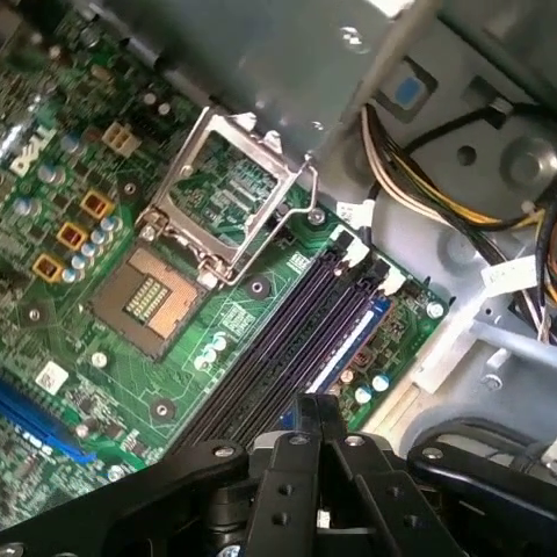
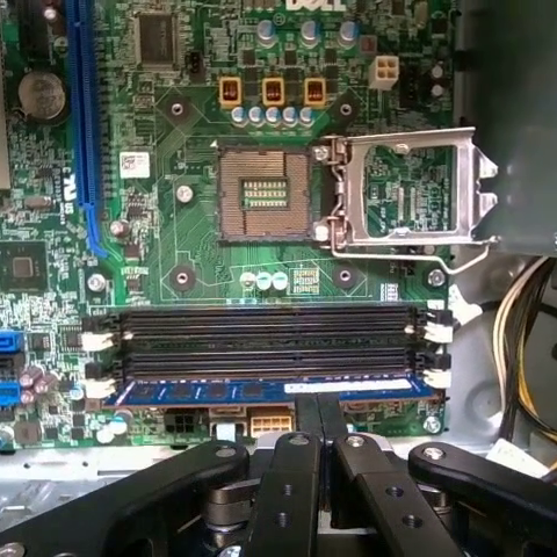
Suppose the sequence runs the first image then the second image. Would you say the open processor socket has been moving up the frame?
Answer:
yes
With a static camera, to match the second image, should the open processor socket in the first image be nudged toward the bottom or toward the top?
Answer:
toward the top
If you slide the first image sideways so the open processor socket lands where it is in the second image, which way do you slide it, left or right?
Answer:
right
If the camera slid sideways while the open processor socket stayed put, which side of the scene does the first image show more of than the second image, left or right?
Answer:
right
